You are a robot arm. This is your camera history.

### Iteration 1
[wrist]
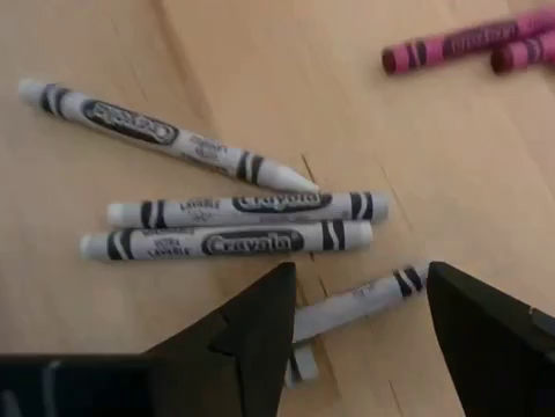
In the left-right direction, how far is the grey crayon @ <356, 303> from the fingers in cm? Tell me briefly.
Roughly 0.3 cm to the left.


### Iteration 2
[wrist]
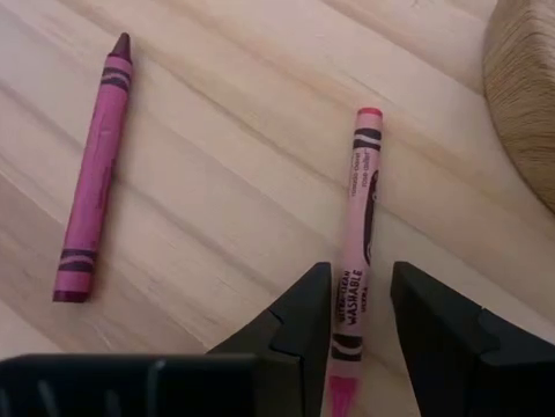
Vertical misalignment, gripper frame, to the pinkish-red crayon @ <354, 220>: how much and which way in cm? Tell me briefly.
Target offset 1.7 cm up.


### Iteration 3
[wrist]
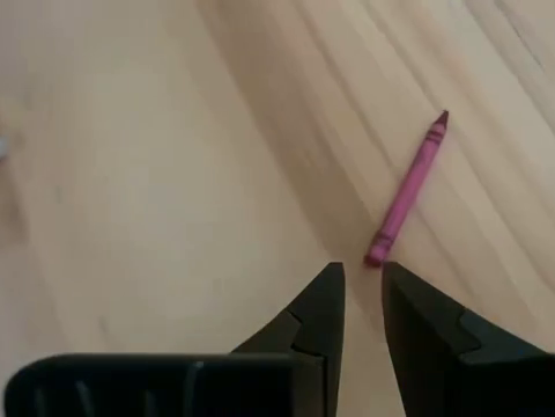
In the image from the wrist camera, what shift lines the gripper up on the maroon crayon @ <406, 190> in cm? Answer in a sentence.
Shift 2.5 cm to the right and 0.2 cm up.

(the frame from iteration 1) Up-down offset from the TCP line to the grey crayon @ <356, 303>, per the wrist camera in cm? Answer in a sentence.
Moving 0.8 cm down aligns it.

